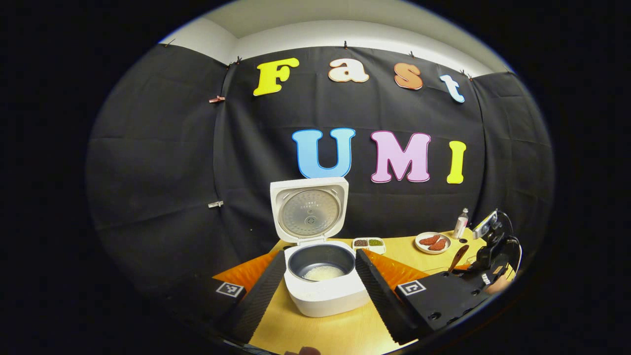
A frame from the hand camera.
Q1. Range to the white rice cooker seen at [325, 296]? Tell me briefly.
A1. The depth is 0.24 m.

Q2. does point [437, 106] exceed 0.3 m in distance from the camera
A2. yes

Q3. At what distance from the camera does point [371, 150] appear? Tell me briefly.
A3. 0.77 m, roughly.

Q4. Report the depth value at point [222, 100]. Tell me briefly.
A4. I'd estimate 0.78 m.

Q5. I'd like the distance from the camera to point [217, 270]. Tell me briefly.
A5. Approximately 0.71 m.

